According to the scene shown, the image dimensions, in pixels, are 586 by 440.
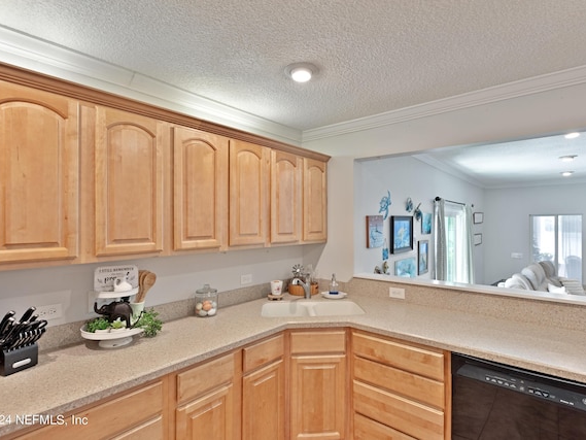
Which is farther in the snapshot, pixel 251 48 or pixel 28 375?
pixel 251 48

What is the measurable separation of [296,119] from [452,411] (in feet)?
7.55

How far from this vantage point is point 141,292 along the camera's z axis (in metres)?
1.88

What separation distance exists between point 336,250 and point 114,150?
6.24 feet

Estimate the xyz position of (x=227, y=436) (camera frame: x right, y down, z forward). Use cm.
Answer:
(-35, 114, 171)

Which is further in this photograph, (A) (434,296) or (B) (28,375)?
(A) (434,296)

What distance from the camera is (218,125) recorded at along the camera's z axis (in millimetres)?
2025

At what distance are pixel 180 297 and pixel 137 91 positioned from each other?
132 cm

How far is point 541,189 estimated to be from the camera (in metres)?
6.46

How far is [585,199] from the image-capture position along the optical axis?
5989mm

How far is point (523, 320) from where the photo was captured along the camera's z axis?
1.99m

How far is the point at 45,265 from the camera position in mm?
1397

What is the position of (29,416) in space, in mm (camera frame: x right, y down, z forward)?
(-862, 644, 1085)

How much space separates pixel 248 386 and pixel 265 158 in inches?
58.7

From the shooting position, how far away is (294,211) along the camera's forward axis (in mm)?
2589

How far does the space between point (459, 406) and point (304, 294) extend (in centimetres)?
141

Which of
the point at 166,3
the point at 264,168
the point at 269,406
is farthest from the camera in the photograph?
the point at 264,168

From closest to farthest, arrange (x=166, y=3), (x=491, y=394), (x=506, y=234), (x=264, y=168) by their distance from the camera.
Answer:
1. (x=166, y=3)
2. (x=491, y=394)
3. (x=264, y=168)
4. (x=506, y=234)

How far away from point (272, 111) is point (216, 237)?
45.0 inches

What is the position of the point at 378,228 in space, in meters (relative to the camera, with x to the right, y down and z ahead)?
(0.84, 0.08, 3.11)

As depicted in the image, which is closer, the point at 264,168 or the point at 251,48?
the point at 251,48

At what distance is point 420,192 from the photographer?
13.4 feet

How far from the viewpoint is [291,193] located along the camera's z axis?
8.43ft
